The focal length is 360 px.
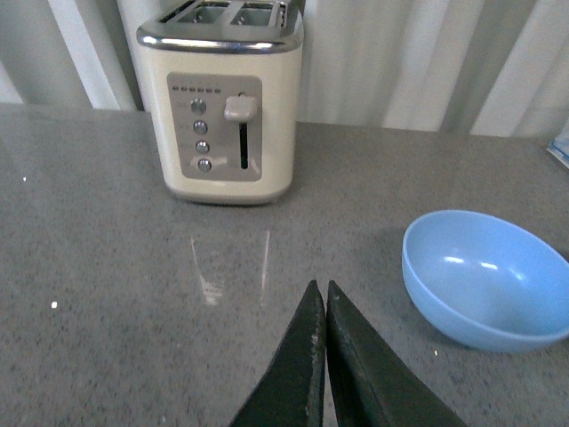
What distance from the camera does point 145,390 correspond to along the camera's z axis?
0.243 meters

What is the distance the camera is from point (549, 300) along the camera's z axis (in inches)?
10.69

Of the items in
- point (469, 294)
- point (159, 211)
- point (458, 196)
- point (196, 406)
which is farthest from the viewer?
point (458, 196)

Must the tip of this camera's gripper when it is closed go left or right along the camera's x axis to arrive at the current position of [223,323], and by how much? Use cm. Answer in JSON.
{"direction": "left", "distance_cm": 5.9}

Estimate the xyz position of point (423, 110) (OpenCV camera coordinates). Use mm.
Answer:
(232, -180, 588)

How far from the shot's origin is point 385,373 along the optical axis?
0.066 metres

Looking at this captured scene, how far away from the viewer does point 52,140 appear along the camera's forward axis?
1.792ft

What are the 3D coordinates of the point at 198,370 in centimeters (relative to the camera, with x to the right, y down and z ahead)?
(-6.2, 11.0, 25.7)

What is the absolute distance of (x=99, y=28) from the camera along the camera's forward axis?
1.781 feet

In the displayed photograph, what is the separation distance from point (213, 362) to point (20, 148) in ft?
1.576

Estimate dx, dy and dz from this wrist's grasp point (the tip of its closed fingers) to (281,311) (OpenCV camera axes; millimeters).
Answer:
(-11, 58, 200)

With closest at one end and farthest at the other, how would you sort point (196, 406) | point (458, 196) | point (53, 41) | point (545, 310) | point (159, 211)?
point (196, 406) → point (545, 310) → point (159, 211) → point (458, 196) → point (53, 41)

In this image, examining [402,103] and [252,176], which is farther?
[402,103]

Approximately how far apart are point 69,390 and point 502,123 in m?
0.679

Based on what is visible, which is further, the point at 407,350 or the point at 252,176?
the point at 252,176

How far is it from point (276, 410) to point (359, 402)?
1.9 cm

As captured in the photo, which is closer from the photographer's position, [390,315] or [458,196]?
[390,315]

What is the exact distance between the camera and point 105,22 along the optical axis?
1.797 ft

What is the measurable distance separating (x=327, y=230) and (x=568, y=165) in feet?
1.381

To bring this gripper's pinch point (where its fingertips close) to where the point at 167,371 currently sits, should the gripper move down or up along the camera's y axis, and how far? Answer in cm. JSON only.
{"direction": "down", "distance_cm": 8.9}

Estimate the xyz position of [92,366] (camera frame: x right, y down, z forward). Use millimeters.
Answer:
(-140, 108, 256)

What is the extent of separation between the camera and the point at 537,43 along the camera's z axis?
503mm

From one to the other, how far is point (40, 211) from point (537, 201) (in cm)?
60.9

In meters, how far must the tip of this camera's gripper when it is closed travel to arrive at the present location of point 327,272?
0.243

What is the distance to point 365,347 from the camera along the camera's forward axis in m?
0.072

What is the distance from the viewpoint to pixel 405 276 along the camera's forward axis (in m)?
0.282
